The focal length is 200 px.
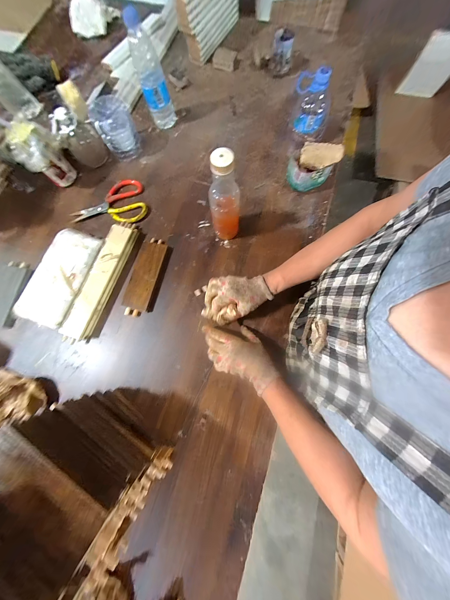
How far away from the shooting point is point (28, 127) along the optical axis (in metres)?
0.449

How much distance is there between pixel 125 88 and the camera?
0.620m

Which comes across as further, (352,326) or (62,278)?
(62,278)

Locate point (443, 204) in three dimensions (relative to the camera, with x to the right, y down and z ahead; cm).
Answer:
(18.9, -8.2, 16.9)

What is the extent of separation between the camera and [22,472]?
0.237m

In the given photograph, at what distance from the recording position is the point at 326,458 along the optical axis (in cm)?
28.5

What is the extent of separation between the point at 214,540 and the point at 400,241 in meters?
0.568

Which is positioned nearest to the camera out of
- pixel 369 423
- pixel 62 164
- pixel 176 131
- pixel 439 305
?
pixel 439 305

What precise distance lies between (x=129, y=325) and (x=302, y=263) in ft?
1.347

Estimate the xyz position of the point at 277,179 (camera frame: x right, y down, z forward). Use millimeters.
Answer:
(146, -337, 546)

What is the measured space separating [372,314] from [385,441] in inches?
4.09

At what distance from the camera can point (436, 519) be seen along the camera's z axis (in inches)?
5.10

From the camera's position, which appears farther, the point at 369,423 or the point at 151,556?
the point at 151,556

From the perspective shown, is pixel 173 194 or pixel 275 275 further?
pixel 173 194

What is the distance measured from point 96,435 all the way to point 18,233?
0.579 metres

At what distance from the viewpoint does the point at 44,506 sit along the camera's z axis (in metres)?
0.228

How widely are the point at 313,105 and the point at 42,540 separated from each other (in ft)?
3.018

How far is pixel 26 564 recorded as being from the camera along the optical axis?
0.203 meters

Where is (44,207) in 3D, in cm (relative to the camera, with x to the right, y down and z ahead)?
(-50.7, -26.0, 54.9)

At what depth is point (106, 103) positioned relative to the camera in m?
0.508

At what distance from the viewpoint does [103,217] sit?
537mm

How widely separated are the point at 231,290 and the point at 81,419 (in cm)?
34.0

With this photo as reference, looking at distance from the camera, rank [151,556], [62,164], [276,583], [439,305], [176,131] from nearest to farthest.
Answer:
1. [439,305]
2. [151,556]
3. [62,164]
4. [176,131]
5. [276,583]
